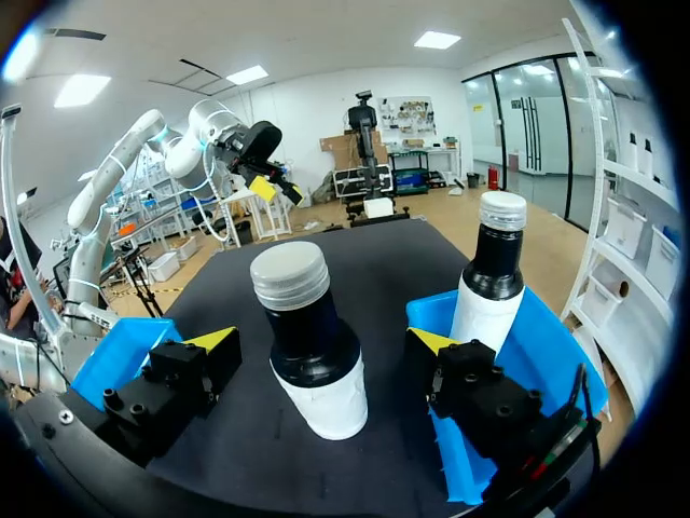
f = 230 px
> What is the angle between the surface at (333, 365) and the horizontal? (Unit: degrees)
59
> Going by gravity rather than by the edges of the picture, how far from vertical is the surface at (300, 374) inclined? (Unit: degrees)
33
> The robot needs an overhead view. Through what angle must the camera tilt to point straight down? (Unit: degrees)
63
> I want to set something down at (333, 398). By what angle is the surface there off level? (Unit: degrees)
89
